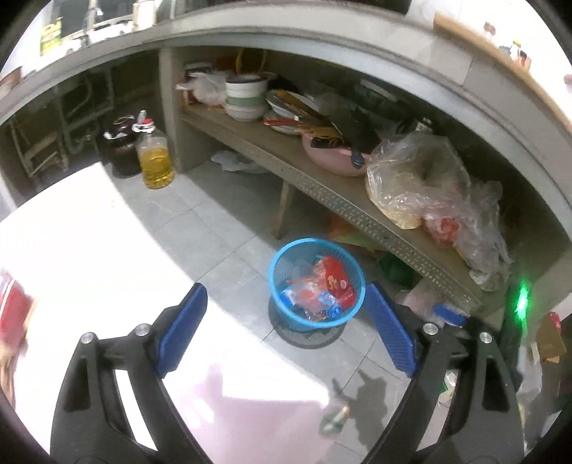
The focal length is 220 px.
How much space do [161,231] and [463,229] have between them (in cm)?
101.5

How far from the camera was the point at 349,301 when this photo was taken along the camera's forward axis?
0.547 metres

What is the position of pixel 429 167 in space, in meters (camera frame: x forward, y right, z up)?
(0.413, 0.322, 0.138)

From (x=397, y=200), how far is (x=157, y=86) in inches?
59.40

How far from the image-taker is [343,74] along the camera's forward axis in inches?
26.84

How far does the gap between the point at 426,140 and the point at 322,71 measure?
0.616 m

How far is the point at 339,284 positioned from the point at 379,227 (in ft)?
0.670

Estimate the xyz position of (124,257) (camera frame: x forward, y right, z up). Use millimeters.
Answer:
(210, -199, -37)

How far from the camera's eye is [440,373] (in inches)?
1.87

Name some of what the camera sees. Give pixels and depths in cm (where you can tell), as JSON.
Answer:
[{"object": "dark jar", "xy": [122, 146], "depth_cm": 80.8}, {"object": "counter", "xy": [250, 28]}, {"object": "pink bowl", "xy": [331, 156], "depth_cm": 51.9}, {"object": "blue mesh basket", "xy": [282, 256]}, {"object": "grey tiled floor", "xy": [221, 235], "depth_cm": 84.2}, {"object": "red packet", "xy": [336, 282], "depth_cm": 59.4}]

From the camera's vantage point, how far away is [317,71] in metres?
0.762

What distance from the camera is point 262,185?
1.071m

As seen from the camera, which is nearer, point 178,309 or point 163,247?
point 178,309

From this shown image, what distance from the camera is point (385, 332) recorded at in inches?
3.48

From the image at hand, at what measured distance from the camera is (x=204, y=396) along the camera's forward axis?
140 mm

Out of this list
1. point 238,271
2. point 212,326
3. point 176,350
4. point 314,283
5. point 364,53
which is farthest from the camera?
point 238,271

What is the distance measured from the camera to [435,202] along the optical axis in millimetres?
322

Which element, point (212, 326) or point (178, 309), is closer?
point (178, 309)
